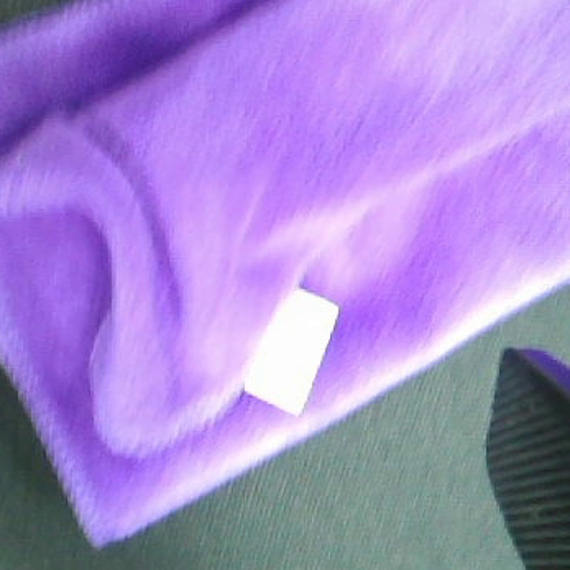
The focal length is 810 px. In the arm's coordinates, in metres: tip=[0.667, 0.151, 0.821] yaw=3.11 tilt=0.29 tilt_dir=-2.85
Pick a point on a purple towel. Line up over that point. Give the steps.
Purple towel: pixel (462, 76)
Going straight down, the gripper lands at: (136, 227)
Error right in the picture: about 0.094 m
Error up in the picture: about 0.036 m
Picture right, in the arm's axes = (cos(yaw), sin(yaw)) = (cos(3.11), sin(3.11)) = (-1.000, 0.032)
Picture up, in the arm's axes = (-sin(yaw), cos(yaw)) = (-0.032, -1.000)
Move = error right * picture right + error up * picture up = 0.094 * (-1.000, 0.032) + 0.036 * (-0.032, -1.000) = (-0.095, -0.033) m
Target = tip + move = (0.667, 0.151) + (-0.095, -0.033) = (0.572, 0.118) m
Distance to move = sqrt((-0.095)^2 + (-0.033)^2) = 0.101 m
Lined up before moving (within 0.02 m)? 0.101 >= 0.02, so no
